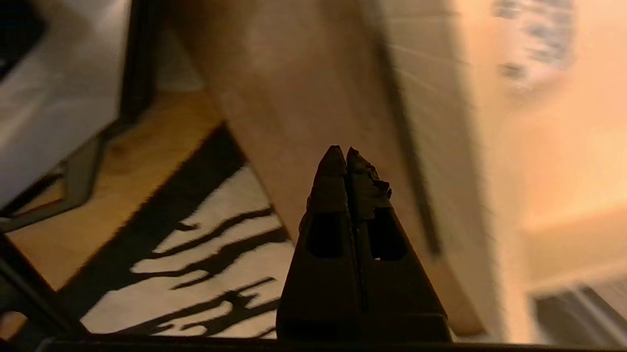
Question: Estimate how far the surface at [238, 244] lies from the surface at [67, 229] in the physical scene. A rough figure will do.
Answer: 33 centimetres.

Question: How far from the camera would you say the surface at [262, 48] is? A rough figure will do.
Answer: 53 centimetres.

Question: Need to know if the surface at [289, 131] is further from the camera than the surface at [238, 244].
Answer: No.

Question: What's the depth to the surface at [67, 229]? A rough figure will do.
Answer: 62 centimetres.

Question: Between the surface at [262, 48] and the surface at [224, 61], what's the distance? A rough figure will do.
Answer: 7 centimetres.

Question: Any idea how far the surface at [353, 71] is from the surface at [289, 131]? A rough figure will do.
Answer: 16 centimetres.

